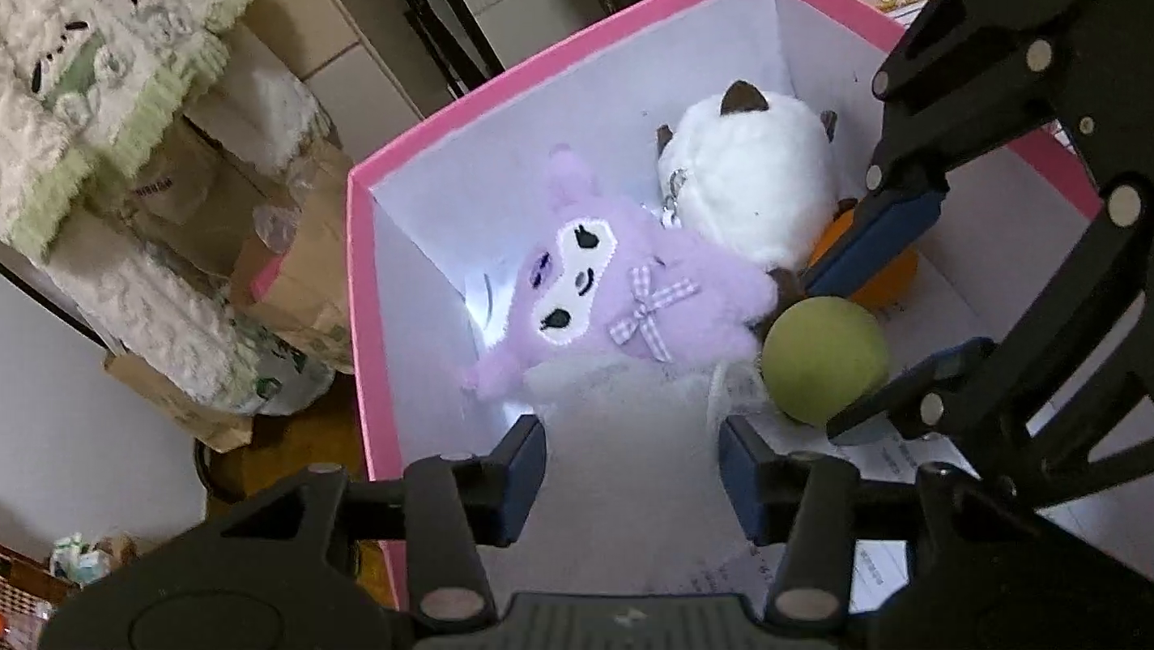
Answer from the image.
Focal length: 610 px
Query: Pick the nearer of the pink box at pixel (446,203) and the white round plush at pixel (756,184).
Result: The white round plush
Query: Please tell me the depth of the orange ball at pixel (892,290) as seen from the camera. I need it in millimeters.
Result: 221 millimeters
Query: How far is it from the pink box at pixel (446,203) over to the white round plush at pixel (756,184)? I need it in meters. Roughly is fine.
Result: 0.13 meters
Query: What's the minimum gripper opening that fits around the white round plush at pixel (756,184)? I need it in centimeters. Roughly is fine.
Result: 7 centimeters
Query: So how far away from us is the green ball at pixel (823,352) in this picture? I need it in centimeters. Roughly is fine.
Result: 16 centimeters
